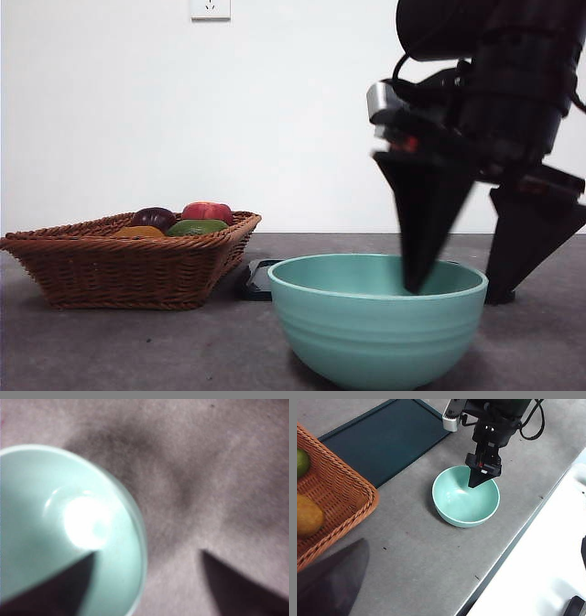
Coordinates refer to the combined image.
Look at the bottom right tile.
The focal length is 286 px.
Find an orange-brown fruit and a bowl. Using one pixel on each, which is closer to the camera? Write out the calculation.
Orange-brown fruit: at (297, 514), depth ≈ 42.2 cm
Bowl: at (459, 507), depth ≈ 54.3 cm
Depths: 42.2 < 54.3
Answer: orange-brown fruit
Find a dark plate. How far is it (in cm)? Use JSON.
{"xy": [390, 434], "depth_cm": 61.6}
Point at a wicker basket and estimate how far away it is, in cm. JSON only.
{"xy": [339, 488], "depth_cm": 49.2}
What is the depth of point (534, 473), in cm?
63.5
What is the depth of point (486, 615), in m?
0.445
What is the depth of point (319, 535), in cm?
46.0
